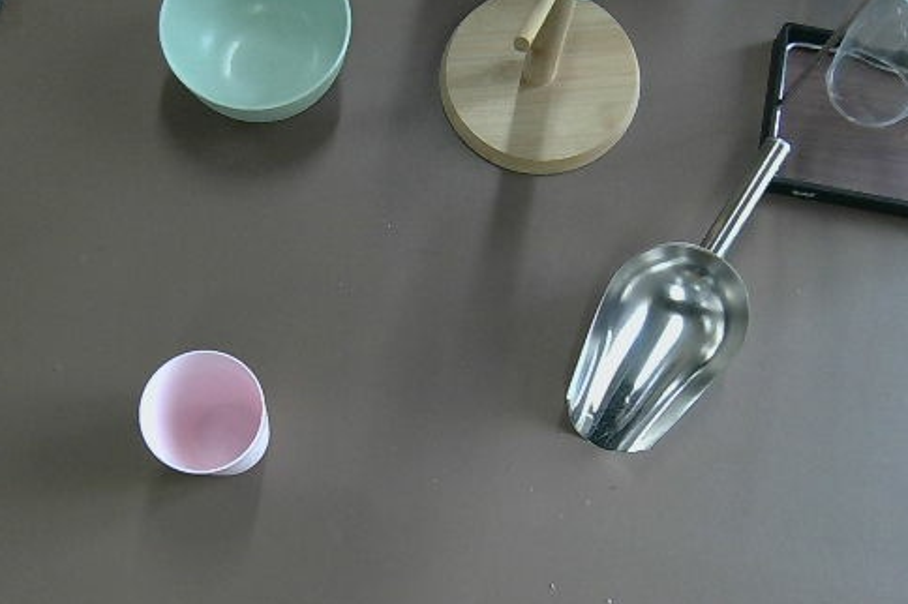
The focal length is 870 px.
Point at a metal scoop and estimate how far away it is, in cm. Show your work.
Location: (668, 323)
Edges: (627, 261), (748, 321)
Span in the image = sqrt((748 - 627)^2 + (321 - 261)^2) = 135 px
True span: about 9.0 cm
Distance from the camera = focal length * true span / span in the image = 870 * 9.0 / 135 = 58.0 cm
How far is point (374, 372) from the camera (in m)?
0.615
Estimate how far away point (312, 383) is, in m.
0.613
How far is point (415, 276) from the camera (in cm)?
62.9
